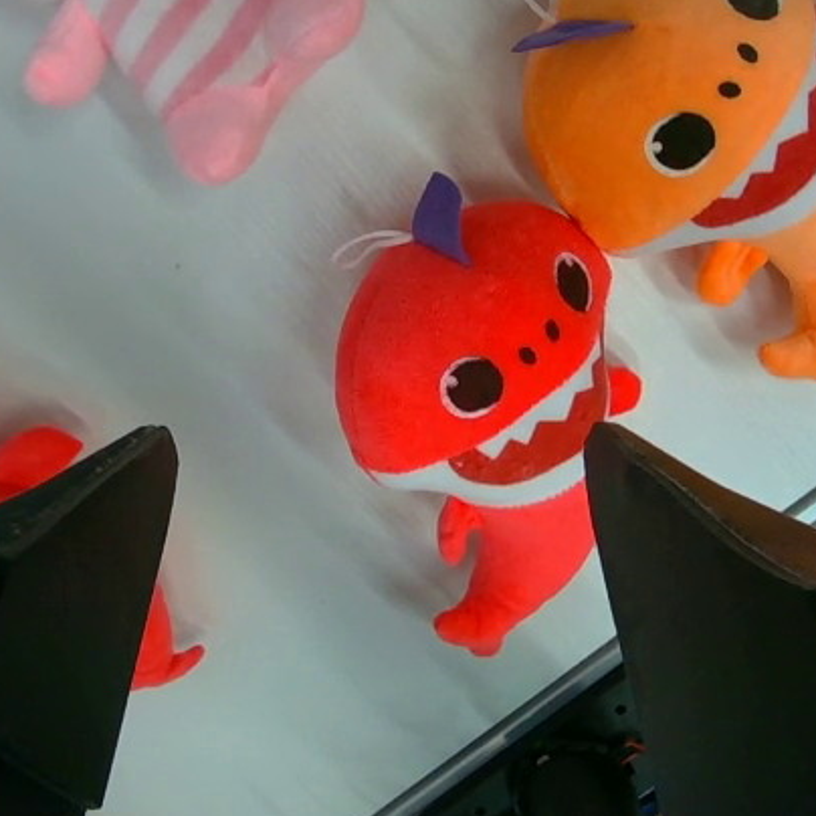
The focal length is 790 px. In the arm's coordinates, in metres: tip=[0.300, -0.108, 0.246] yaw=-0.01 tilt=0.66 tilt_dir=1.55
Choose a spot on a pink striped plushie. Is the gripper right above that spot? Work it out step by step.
Pink striped plushie: pixel (215, 5)
Where the gripper would land: (376, 311)
Error right in the picture ≈ -0.057 m
Error up in the picture ≈ 0.110 m
Picture right, in the arm's axes = (cos(yaw), sin(yaw)) = (cos(-0.01), sin(-0.01)) = (1.000, -0.010)
Picture up, in the arm's axes = (-sin(yaw), cos(yaw)) = (0.010, 1.000)
Move = error right * picture right + error up * picture up = -0.057 * (1.000, -0.010) + 0.110 * (0.010, 1.000) = (-0.056, 0.111) m
New position = tip + move = (0.300, -0.108) + (-0.056, 0.111) = (0.244, 0.003) m
Length of the move = sqrt((-0.056)^2 + 0.111^2) = 0.124 m
Lined up (within 0.02 m)? 0.124 >= 0.02, so no
